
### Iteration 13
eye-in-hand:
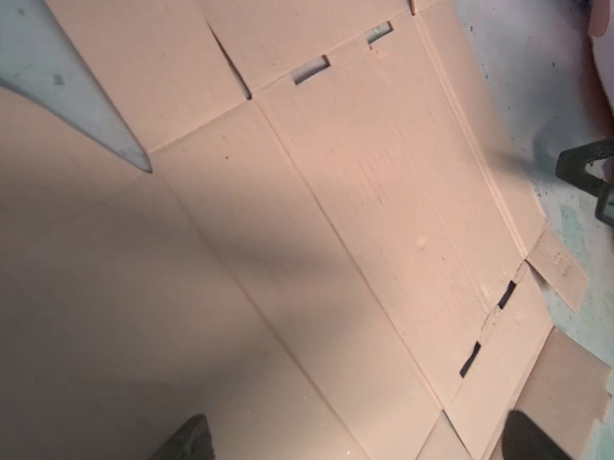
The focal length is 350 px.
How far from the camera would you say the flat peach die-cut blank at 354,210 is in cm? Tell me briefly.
Looks like 14.3 centimetres.

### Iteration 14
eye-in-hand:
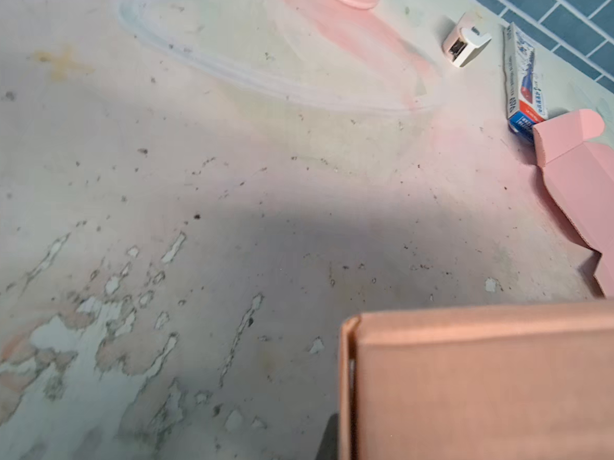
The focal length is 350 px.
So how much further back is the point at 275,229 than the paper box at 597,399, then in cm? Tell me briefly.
14.9 centimetres, approximately.
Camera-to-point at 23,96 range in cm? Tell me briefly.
Estimated at 18.2 centimetres.

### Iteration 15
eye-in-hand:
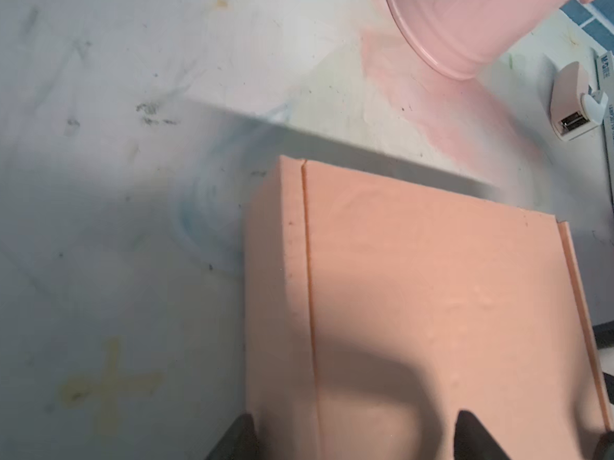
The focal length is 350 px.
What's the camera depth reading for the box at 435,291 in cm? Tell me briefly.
11.1 centimetres.
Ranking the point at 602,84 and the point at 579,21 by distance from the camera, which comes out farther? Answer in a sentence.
The farther one is the point at 579,21.

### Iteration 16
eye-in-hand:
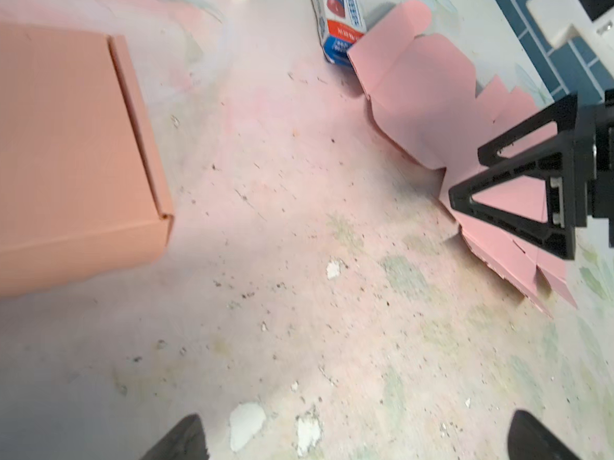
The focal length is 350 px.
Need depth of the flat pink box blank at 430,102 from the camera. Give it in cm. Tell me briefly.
38.0 centimetres.

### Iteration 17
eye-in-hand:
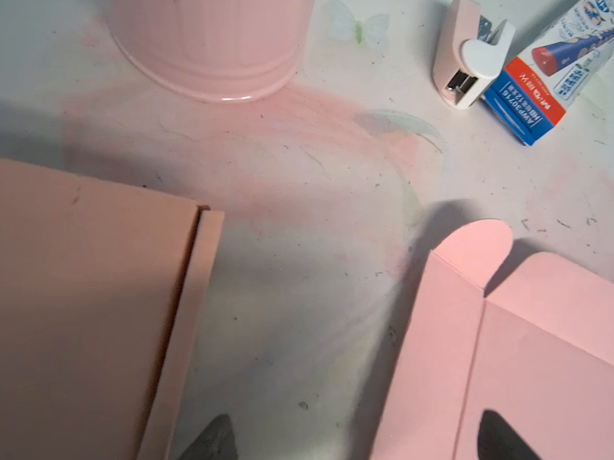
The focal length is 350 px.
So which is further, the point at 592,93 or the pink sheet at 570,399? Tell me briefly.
Probably the point at 592,93.
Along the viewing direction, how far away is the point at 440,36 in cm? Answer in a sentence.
It's 21.6 centimetres away.
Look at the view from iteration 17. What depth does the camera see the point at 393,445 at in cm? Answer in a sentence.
It's about 14.4 centimetres away.
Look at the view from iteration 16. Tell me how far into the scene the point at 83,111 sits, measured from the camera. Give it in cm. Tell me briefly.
Somewhere near 17.7 centimetres.
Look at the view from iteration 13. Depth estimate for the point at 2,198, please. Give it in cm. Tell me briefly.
Looks like 9.5 centimetres.
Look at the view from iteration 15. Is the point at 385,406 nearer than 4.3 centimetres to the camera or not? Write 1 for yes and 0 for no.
0
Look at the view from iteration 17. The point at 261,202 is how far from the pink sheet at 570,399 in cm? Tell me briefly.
Estimated: 18.4 centimetres.
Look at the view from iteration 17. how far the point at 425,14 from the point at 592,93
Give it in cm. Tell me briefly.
About 14.9 centimetres.
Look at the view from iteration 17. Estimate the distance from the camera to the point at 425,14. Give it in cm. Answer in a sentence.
That's 22.9 centimetres.
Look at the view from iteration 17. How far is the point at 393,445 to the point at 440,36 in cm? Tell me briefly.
About 22.0 centimetres, straight-line.
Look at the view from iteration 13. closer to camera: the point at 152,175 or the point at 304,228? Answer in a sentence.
The nearer one is the point at 152,175.
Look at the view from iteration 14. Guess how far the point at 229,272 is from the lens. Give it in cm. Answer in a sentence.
That's 18.1 centimetres.
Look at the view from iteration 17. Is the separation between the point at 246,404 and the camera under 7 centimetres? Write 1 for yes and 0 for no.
0
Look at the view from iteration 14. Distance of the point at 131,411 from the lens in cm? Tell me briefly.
Somewhere near 14.6 centimetres.
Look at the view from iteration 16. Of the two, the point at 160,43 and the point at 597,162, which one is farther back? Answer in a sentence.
That would be the point at 160,43.
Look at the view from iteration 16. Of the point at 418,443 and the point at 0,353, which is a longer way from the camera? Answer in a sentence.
That's the point at 418,443.
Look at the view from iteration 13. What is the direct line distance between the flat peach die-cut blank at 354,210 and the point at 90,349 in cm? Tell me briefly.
roughly 9.4 centimetres
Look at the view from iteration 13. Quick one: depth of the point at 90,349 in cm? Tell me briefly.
10.0 centimetres, roughly.
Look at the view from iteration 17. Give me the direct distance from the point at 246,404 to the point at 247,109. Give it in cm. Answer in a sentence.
My estimate is 12.4 centimetres.
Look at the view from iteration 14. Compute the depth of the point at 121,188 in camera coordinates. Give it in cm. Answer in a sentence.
It's roughly 18.0 centimetres from the lens.
